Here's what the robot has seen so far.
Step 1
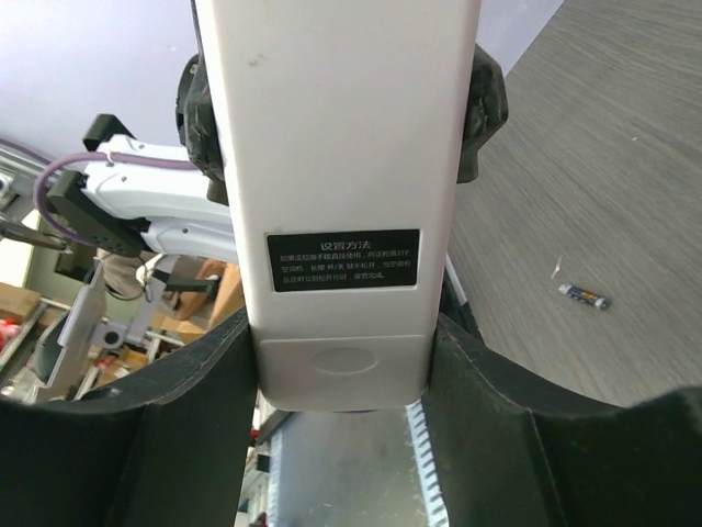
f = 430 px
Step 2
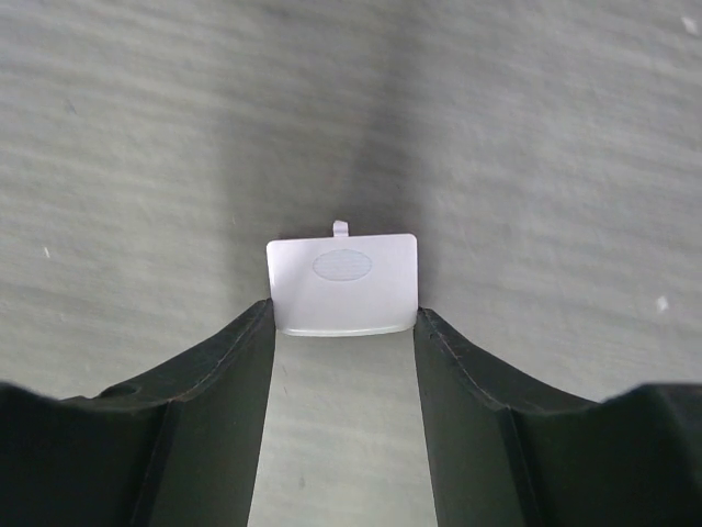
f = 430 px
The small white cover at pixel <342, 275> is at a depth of 5.5 inches.
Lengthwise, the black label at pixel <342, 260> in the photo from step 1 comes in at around 1.4 inches.
